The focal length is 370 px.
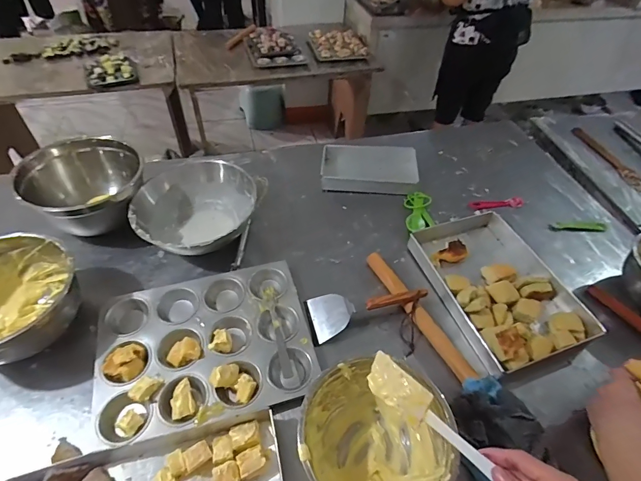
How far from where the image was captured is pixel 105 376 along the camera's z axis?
0.56 metres

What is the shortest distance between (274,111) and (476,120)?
121.3 centimetres

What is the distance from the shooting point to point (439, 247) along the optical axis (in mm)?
753

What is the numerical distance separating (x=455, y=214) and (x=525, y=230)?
0.17m

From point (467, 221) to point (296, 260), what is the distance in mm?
388

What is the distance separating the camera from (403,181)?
861 mm

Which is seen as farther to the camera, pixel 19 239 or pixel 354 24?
pixel 354 24

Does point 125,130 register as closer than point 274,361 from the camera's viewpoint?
No

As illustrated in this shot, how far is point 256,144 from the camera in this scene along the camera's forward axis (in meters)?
2.37

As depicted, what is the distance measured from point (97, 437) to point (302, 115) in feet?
7.03

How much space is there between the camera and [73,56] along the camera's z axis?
1608 mm

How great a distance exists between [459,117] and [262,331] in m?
1.87

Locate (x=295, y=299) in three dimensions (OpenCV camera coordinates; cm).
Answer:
(-4.6, 10.7, 66.2)

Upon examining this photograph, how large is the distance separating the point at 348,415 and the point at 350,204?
483 millimetres

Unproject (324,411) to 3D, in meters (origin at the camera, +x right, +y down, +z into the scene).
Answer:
(0.005, 0.248, 0.529)

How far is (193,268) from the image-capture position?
28.71 inches

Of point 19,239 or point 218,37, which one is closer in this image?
point 19,239

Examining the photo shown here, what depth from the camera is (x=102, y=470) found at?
49.2 cm

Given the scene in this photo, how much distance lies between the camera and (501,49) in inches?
62.18

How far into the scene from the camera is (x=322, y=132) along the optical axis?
2.39 m

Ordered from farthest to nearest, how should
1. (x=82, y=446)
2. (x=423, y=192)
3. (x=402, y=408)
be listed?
(x=423, y=192) > (x=82, y=446) > (x=402, y=408)

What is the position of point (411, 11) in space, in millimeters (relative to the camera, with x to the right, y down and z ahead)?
(471, -1184, 1892)

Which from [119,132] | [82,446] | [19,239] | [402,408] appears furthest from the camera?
[119,132]
